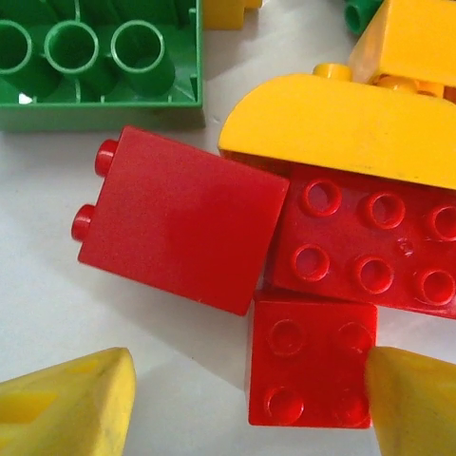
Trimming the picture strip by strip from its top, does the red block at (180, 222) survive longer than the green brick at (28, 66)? yes
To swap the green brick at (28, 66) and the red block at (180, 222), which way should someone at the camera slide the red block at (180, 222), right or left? left
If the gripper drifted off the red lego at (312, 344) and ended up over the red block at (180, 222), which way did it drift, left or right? left
